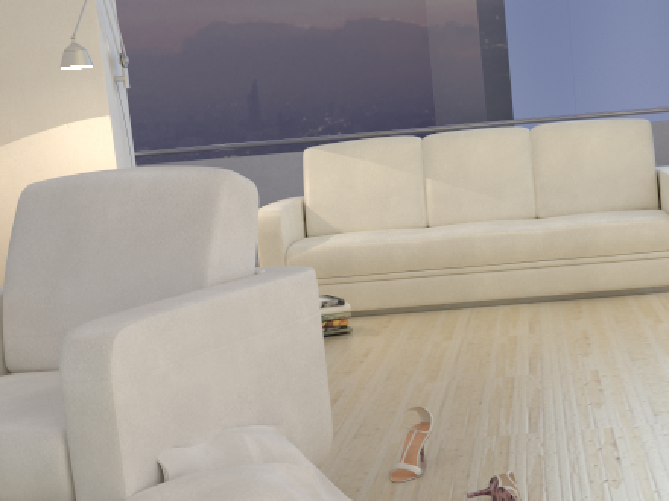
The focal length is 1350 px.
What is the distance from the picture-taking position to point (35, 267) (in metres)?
3.47

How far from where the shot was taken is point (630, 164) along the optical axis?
6954mm

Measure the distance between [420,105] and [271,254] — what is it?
9.67 m

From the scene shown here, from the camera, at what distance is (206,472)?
273 cm

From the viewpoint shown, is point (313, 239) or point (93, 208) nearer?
point (93, 208)

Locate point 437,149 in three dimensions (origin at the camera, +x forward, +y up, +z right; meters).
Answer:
(7.17, 0.53, 0.54)

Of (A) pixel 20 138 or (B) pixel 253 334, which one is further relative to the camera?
(A) pixel 20 138

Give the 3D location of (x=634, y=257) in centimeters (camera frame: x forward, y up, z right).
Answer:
(642, -3, 145)

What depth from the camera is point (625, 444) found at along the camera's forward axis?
359cm

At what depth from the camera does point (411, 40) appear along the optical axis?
52.5 ft

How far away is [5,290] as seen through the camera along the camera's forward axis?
3507 mm

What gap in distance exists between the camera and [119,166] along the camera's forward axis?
738cm

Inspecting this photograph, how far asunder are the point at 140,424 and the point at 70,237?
0.85 metres

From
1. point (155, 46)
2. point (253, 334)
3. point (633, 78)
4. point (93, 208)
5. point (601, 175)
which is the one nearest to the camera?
point (253, 334)

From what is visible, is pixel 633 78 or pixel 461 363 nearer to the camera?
pixel 461 363

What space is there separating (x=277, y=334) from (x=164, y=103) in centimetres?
1146

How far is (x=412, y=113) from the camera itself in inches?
631

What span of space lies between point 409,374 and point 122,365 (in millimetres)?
2406

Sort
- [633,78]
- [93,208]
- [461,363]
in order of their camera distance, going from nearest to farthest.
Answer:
1. [93,208]
2. [461,363]
3. [633,78]

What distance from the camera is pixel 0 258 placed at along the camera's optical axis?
747cm

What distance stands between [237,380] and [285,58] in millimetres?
12347

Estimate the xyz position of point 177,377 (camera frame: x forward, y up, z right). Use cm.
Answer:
(283, -26, -32)

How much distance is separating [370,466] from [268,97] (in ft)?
38.1
